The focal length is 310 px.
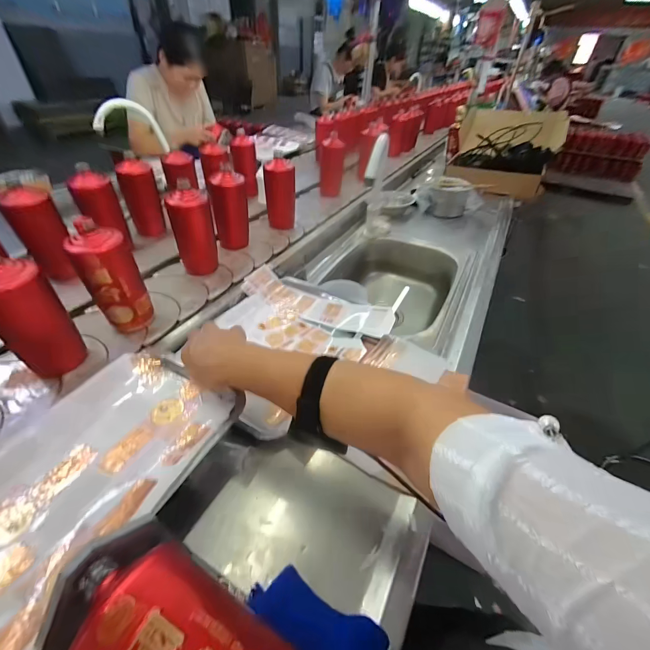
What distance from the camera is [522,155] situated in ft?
3.946

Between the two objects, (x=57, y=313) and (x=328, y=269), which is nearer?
(x=57, y=313)

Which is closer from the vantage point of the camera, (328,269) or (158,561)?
(158,561)

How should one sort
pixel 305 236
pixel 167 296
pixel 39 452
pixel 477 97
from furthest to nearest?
pixel 477 97
pixel 305 236
pixel 167 296
pixel 39 452

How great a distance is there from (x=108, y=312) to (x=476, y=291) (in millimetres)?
741

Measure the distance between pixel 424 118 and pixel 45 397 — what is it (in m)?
2.263

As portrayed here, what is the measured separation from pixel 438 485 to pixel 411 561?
0.192 metres

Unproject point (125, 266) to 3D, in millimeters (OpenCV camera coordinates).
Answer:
(-329, -96, 513)

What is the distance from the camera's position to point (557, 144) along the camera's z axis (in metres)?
1.348

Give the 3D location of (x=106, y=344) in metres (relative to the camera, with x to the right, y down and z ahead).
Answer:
(-0.380, 0.034, 0.540)

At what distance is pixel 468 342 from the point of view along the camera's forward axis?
58.8cm

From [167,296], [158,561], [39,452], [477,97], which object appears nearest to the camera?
[158,561]

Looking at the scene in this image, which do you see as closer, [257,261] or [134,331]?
[134,331]

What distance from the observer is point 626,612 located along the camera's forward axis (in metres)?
0.112

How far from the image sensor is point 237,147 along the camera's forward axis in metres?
0.982

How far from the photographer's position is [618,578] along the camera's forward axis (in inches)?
4.66

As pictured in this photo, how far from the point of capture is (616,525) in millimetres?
131

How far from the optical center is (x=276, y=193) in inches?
32.83

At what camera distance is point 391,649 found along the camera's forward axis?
0.919ft

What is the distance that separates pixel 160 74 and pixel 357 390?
5.423 feet

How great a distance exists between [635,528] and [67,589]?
0.341 metres

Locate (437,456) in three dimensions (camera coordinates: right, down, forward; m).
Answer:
(0.078, 0.090, 0.214)

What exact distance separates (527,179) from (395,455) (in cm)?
129.4
